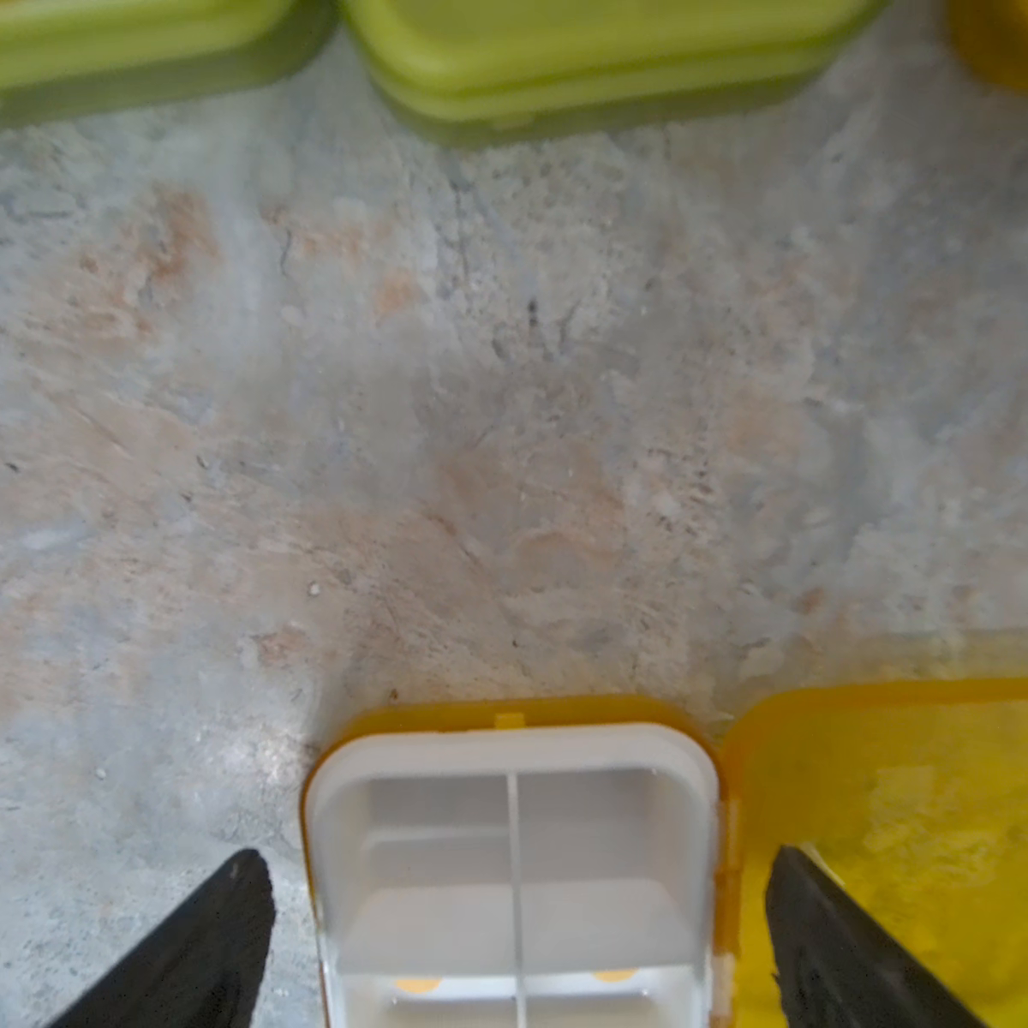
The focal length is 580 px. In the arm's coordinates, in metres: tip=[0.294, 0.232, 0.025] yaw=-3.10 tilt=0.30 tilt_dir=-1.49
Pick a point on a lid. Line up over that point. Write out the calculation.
Lid: at (965, 797)
Spot straight below the gripper: (513, 822)
Gap right in the image ≈ 0.085 m
Gap up in the image ≈ 0.004 m
Image right, in the arm's axes = (cos(yaw), sin(yaw)) = (cos(-3.10), sin(-3.10)) = (-0.999, -0.042)
Image up, in the arm's axes = (-sin(yaw), cos(yaw)) = (0.042, -0.999)
Move = gap right × image right + gap up × image up = 0.085 × (-0.999, -0.042) + 0.004 × (0.042, -0.999) = (-0.085, -0.008) m
New position = tip + move = (0.294, 0.232) + (-0.085, -0.008) = (0.209, 0.224) m
Distance to move = √((-0.085)² + (-0.008)²) = 0.085 m
Lined up already (within 0.02 m)? 0.085 ≥ 0.02, so no
